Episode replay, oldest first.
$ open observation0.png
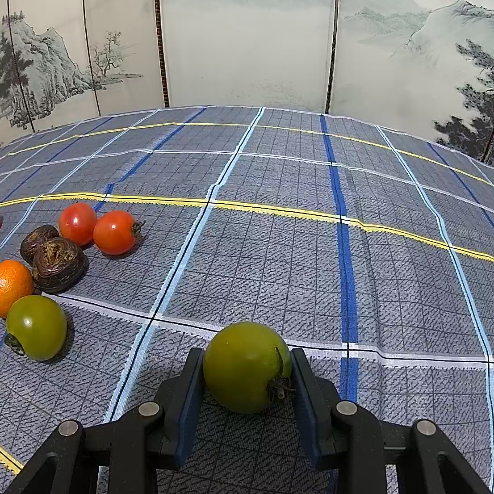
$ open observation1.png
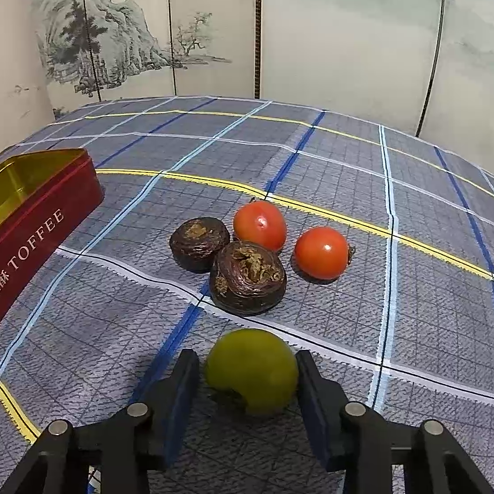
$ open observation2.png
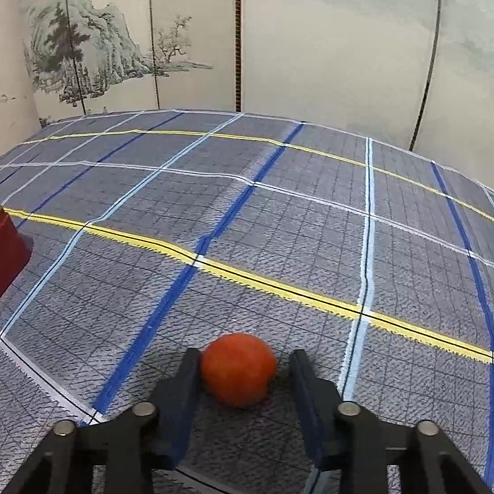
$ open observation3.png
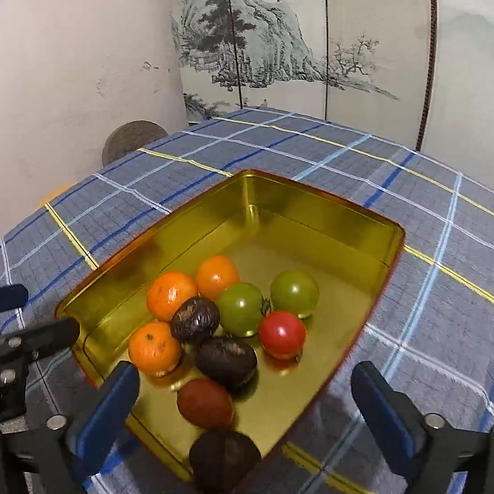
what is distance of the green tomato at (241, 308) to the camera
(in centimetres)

17.9cm.

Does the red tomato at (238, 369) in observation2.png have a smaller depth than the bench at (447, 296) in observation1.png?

Yes.

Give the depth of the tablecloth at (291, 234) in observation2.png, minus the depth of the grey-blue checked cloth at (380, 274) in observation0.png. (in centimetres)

2.6cm.

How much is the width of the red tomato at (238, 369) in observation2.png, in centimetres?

3.0cm.

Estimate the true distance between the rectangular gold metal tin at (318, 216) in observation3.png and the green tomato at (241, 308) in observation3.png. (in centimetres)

13.4cm.

